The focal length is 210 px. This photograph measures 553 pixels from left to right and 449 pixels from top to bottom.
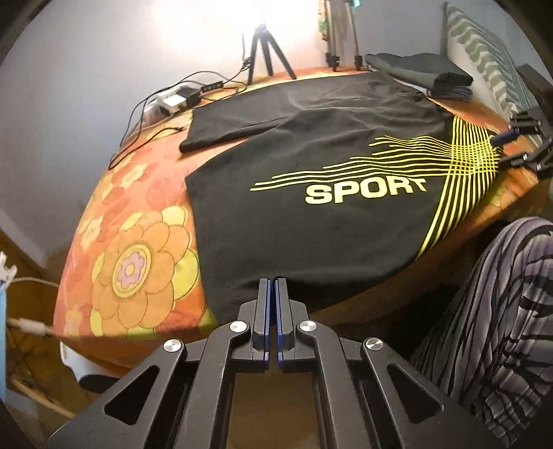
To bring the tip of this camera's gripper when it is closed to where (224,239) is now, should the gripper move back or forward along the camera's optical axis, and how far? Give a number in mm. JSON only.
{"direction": "forward", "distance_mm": 38}

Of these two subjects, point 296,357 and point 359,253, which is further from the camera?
point 359,253

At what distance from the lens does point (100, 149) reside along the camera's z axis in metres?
0.56

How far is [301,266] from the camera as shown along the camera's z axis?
14.0cm

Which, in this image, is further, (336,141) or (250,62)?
(250,62)

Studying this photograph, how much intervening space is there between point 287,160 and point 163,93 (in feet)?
1.61

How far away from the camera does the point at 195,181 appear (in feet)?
0.73

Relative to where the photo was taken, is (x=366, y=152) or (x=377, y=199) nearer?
(x=377, y=199)

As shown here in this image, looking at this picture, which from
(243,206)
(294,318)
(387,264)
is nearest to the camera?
(294,318)

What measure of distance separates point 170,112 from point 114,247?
428 millimetres

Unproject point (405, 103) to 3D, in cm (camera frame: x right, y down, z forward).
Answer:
(22.7, -20.9, 25.8)

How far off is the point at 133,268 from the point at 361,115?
13.12 inches

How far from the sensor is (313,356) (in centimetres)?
6.4

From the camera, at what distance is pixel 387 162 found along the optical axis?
7.21 inches

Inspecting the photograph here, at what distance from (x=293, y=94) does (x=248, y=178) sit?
10.04 inches

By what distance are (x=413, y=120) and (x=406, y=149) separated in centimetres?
10.6

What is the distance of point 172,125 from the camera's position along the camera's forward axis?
1.368 feet

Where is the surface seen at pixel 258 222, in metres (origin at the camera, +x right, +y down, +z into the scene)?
(-0.010, -0.004, 0.171)

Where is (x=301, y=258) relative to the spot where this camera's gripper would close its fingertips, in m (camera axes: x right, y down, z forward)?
(0.021, -0.013, 0.013)

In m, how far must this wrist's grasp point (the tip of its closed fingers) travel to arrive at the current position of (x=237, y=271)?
0.03

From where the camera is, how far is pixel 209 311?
5.48 inches

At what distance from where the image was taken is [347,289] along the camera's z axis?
0.13 metres

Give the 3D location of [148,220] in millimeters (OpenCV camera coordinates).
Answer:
(-143, -8, 219)

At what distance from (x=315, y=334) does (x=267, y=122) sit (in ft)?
0.93

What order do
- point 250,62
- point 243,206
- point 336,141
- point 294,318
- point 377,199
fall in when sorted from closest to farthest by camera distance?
1. point 294,318
2. point 377,199
3. point 243,206
4. point 336,141
5. point 250,62

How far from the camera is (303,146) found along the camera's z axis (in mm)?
223

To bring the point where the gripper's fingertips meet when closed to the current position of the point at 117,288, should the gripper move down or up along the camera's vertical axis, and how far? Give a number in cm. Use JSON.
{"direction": "down", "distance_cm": 2.8}
